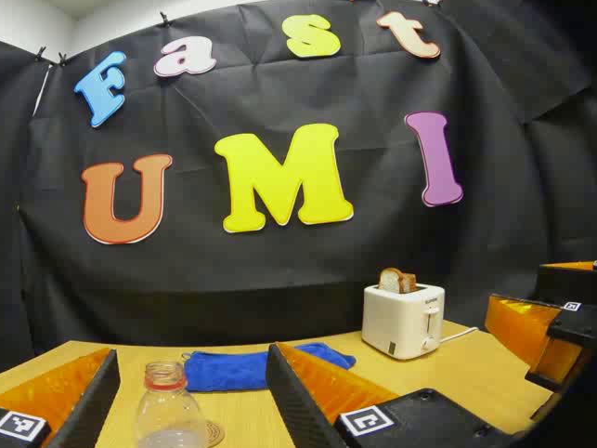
Operator: How far does the white toaster at x=405, y=319 lie from the point of view of this shot?
Robot: Around 21.3 inches.
Operator: The blue cloth at x=253, y=370: less than 9.8 inches from camera? Yes or no?
Robot: No.
Operator: In terms of distance from the camera, does point x=313, y=139 exceed point x=165, y=359? Yes or no?
Robot: Yes.
Operator: how about point x=111, y=431, is it farther than 6 inches from the camera
Yes or no?
Robot: Yes.
Operator: What's the distance to point x=210, y=274 from the camera position?
Robot: Around 27.5 inches.
Operator: How far is point x=129, y=292 from me, looking through this camera?
Robot: Around 26.3 inches.
Operator: What's the camera depth reading for point x=2, y=93?
Robot: Around 22.4 inches.
Operator: what is distance of point x=366, y=32 to the camera
Robot: Around 34.8 inches.
